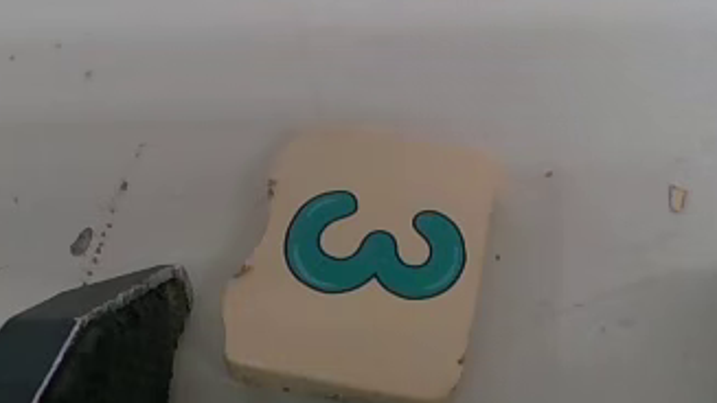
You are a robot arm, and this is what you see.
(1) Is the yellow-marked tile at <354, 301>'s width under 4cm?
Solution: yes
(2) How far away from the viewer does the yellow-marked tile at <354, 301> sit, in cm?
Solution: 9.6cm
